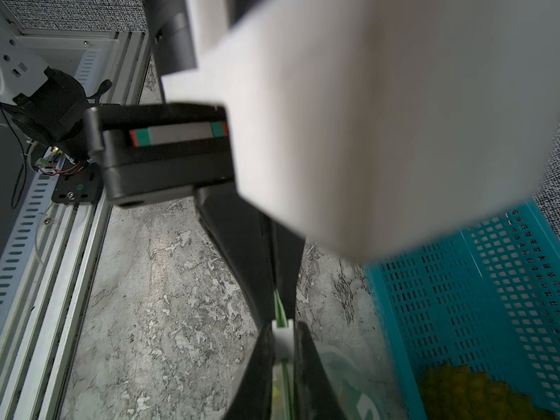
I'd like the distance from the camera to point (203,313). Around 0.357 m.
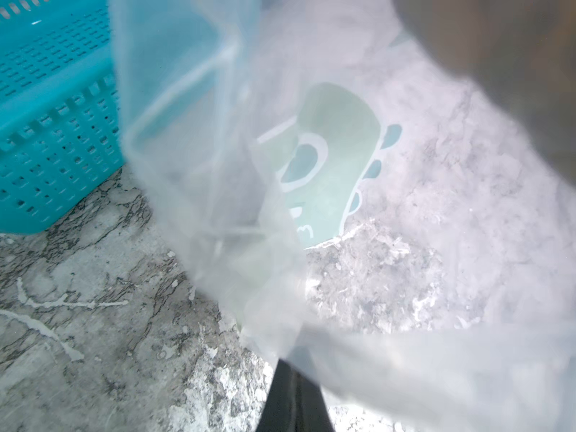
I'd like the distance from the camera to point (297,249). Around 0.222 m.
